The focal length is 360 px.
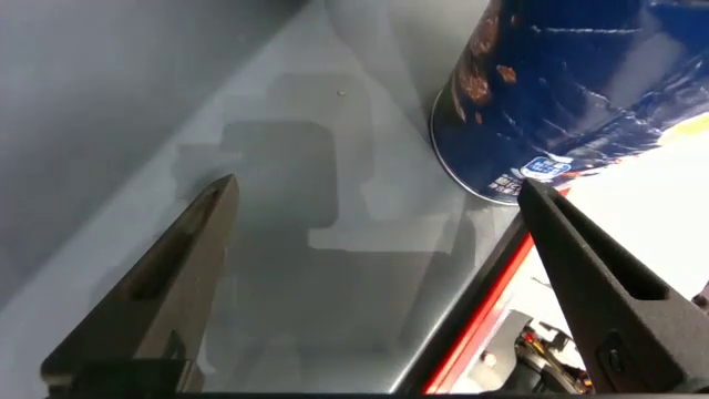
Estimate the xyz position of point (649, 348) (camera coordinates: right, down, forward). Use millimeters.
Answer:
(60, 28, 72)

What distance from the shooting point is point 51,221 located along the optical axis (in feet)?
0.506

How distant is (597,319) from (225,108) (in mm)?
158

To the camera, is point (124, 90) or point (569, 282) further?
point (124, 90)

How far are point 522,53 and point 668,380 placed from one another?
0.077 metres

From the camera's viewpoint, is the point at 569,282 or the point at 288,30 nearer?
the point at 569,282

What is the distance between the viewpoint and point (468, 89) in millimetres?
120

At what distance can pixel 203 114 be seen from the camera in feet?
0.542

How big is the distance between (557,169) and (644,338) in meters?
0.057

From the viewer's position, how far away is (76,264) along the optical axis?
15.0 centimetres

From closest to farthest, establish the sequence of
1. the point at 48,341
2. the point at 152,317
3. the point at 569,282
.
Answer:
the point at 152,317 → the point at 569,282 → the point at 48,341

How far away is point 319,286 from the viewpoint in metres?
0.147

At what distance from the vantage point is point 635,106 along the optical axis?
8.1cm

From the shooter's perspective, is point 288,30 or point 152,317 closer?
point 152,317

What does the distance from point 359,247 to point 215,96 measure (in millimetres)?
96

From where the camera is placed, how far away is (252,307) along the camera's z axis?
145mm

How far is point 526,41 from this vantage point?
0.290ft

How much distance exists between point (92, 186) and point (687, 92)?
0.655 feet

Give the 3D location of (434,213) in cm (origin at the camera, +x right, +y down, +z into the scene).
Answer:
(3.5, 0.3, 15.3)

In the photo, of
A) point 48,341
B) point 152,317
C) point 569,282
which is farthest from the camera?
point 48,341

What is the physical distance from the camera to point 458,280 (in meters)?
0.146

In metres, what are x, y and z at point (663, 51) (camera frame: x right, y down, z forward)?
(0.060, -0.030, 0.069)

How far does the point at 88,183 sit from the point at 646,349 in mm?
197
